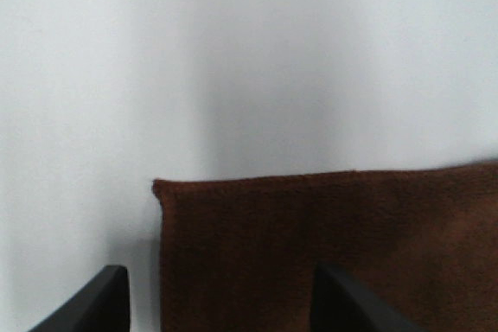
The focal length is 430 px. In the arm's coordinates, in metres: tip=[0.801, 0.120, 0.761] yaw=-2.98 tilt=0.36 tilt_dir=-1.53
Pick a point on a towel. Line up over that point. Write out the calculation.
Towel: at (334, 237)
Where the gripper would land: (213, 271)
Offset right in the image ≈ 0.044 m
Offset up in the image ≈ 0.013 m
Image right, in the arm's axes = (cos(yaw), sin(yaw)) = (cos(-2.98), sin(-2.98)) = (-0.987, -0.161)
Image up, in the arm's axes = (-sin(yaw), cos(yaw)) = (0.161, -0.987)
Move = offset right × image right + offset up × image up = 0.044 × (-0.987, -0.161) + 0.013 × (0.161, -0.987) = (-0.041, -0.020) m
Goal = tip + move = (0.801, 0.120) + (-0.041, -0.020) = (0.760, 0.100) m
Distance to move = √((-0.041)² + (-0.020)²) = 0.046 m
Lined up to begin with (within 0.02 m)? 0.046 ≥ 0.02, so no
